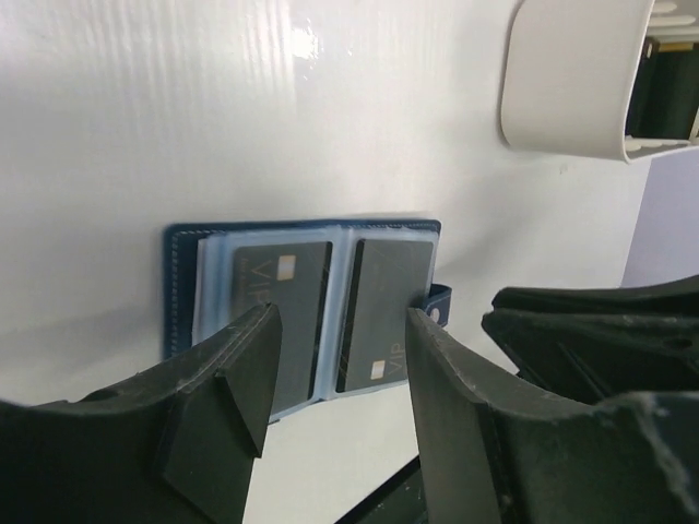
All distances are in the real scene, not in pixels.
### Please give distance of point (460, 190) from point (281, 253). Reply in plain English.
The direct distance between point (460, 190) and point (281, 253) works out to 14.1 centimetres.

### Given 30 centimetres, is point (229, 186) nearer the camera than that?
Yes

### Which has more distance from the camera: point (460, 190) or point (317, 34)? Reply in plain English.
Comparing point (317, 34) with point (460, 190), the object at greater depth is point (460, 190).

